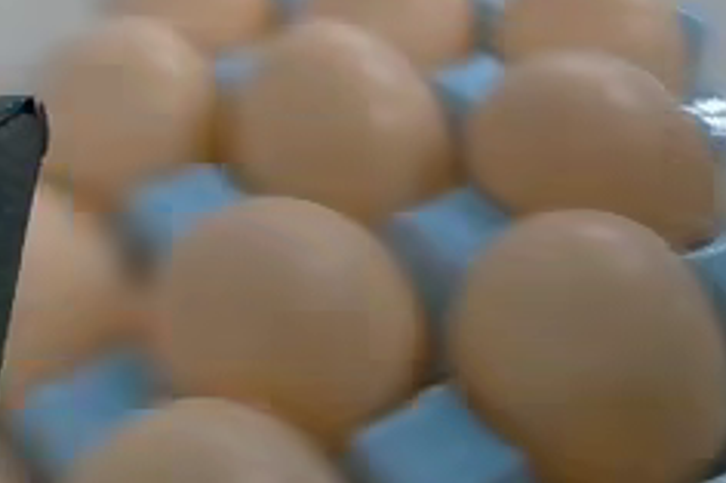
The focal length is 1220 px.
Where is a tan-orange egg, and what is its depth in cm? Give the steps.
Position in the image: (592, 355)
Edges: (498, 241), (701, 476)
Size in the image = √((701 − 498)² + (476 − 241)²) = 311 px
True size ≈ 4.5 cm
Depth = focal length × true size ÷ size in the image = 1220 × 4.5 ÷ 311 = 17.7 cm
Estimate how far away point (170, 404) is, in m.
0.162
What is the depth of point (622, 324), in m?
0.176
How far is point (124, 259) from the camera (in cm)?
20.5
